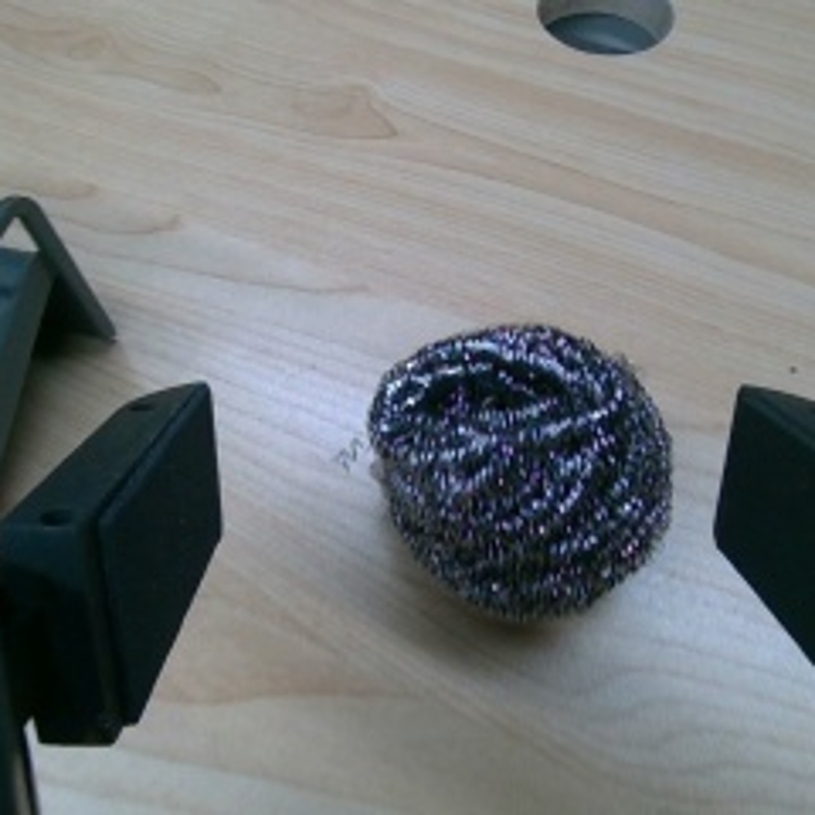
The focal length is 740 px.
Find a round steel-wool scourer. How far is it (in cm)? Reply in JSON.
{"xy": [524, 463], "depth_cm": 13.5}
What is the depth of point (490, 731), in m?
0.16
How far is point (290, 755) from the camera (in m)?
0.16
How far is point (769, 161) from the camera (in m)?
0.23
